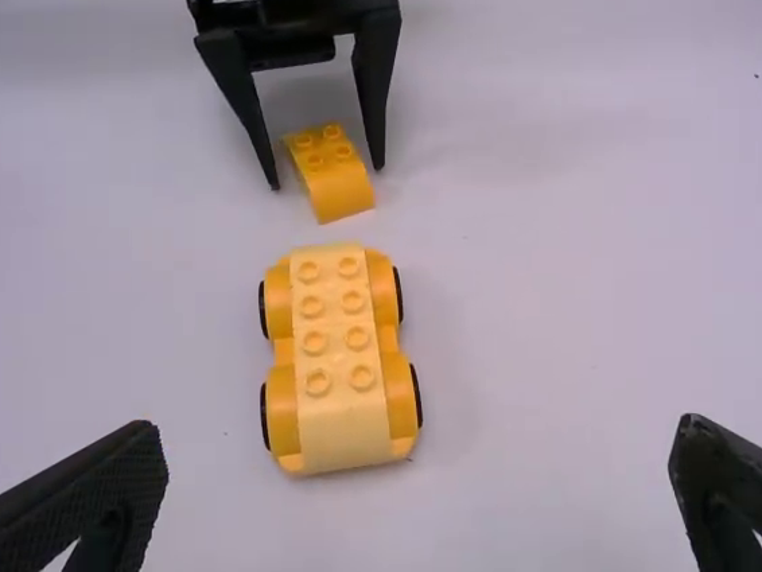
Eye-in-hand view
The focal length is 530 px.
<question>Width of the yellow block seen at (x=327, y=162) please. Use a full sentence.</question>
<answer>The yellow block seen at (x=327, y=162) has a width of 31 millimetres.</answer>
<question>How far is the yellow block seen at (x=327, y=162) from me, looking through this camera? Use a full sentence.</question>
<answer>The camera is separated from the yellow block seen at (x=327, y=162) by 279 millimetres.</answer>
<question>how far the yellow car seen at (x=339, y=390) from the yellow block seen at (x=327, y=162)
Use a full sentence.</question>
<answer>The segment joining the yellow car seen at (x=339, y=390) and the yellow block seen at (x=327, y=162) has a length of 134 millimetres.</answer>
